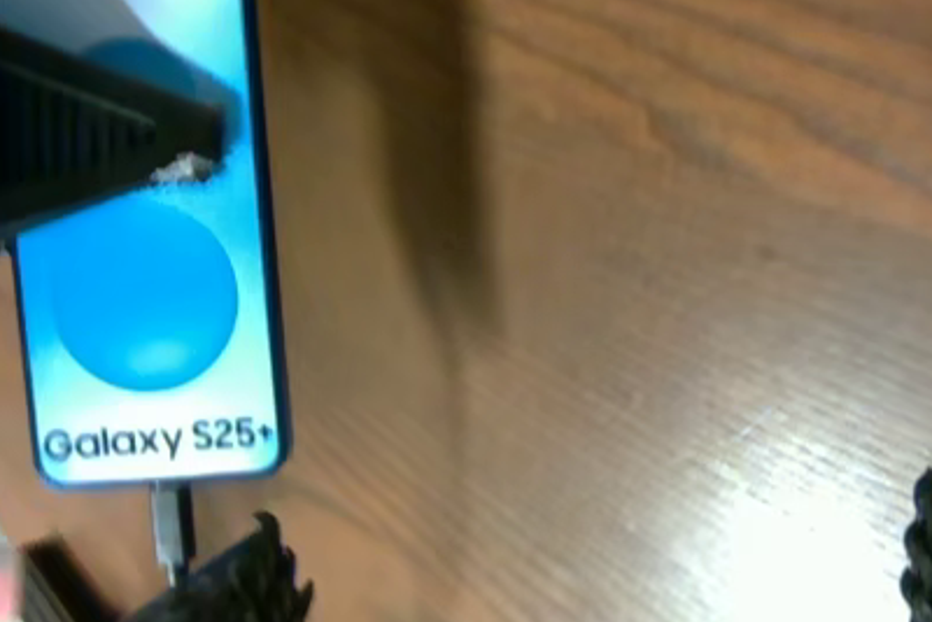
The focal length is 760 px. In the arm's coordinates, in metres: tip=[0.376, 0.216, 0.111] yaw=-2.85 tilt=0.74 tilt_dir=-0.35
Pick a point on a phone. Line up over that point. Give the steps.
Phone: pixel (147, 276)
Spot straight below the gripper: (858, 434)
Offset right in the image ≈ -0.168 m
Offset up in the image ≈ 0.038 m
Image right, in the arm's axes = (cos(yaw), sin(yaw)) = (cos(-2.85), sin(-2.85)) = (-0.958, -0.287)
Image up, in the arm's axes = (-sin(yaw), cos(yaw)) = (0.287, -0.958)
Move = offset right × image right + offset up × image up = -0.168 × (-0.958, -0.287) + 0.038 × (0.287, -0.958) = (0.172, 0.012) m
Goal = tip + move = (0.376, 0.216) + (0.172, 0.012) = (0.548, 0.228) m
Distance to move = √(0.172² + 0.012²) = 0.172 m
Lined up before moving (within 0.02 m)? 0.172 ≥ 0.02, so no
